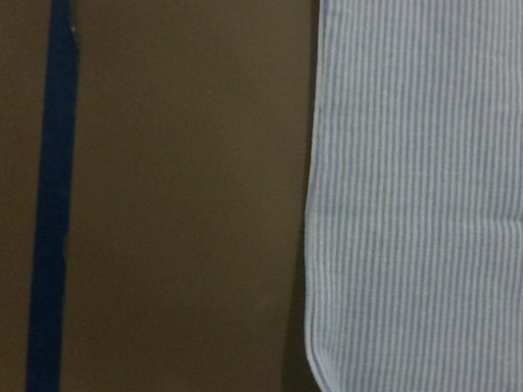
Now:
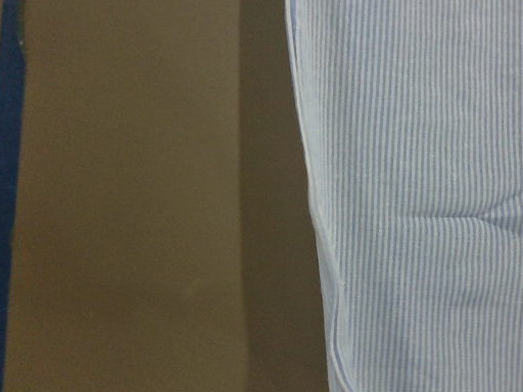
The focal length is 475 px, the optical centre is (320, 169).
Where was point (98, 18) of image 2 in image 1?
[155, 1]
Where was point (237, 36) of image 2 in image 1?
[308, 18]
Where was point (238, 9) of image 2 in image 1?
out of view
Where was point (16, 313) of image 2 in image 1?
[73, 330]
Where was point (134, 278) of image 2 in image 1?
[199, 291]
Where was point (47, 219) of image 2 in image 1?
[104, 226]
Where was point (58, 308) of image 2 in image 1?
[118, 324]
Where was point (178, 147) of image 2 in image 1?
[245, 145]
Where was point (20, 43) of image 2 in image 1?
[73, 29]
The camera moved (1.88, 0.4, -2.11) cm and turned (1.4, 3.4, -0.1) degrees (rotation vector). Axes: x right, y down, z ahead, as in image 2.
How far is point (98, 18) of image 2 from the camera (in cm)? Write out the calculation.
In image 1: (155, 1)
Lens distortion: small
Corrected for the turn = (155, 1) rotated by (-1.4, -3.4, 0.1) degrees = (125, 10)
Parallax in x = 125 - 98 = 27 px
Pixels from centre = 125 - 320 = -195 px
Depth = (focal length * move right - pixels from centre * move ahead) / parallax = (475 * 1.88 - (-195) * (-2.11)) / 27 = (893 - 411.45) / 27 = 481.55 / 27 = 17.8 cm
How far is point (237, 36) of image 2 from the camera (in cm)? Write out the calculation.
In image 1: (308, 18)
Lens distortion: small
Corrected for the turn = (308, 18) rotated by (-1.4, -3.4, 0.1) degrees = (280, 30)
Parallax in x = 280 - 237 = 43 px
Pixels from centre = 280 - 320 = -40 px
Depth = (focal length * move right - pixels from centre * move ahead) / parallax = (475 * 1.88 - (-40) * (-2.11)) / 43 = (893 - 84.4) / 43 = 808.6 / 43 = 18.8 cm
